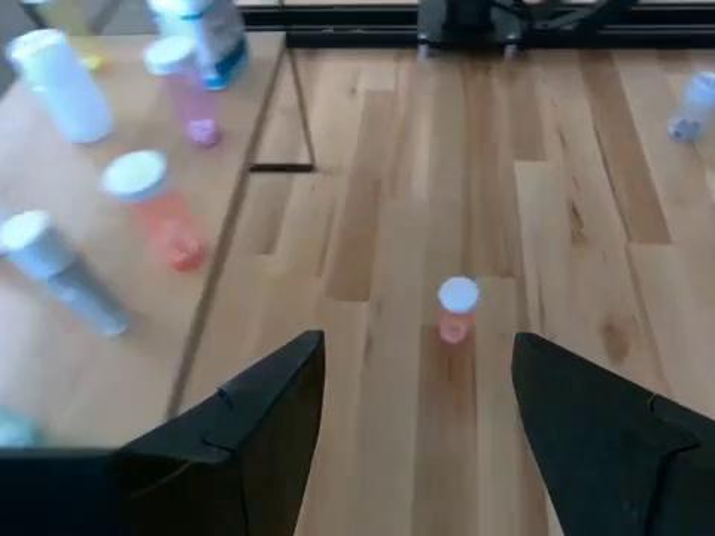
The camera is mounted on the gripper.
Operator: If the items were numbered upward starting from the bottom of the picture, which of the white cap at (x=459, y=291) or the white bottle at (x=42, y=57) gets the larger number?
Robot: the white bottle
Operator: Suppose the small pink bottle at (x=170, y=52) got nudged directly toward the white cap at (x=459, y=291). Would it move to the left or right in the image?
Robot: right
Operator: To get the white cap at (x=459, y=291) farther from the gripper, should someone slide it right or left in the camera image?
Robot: right
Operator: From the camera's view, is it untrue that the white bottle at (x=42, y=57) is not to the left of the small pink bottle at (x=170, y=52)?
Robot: yes
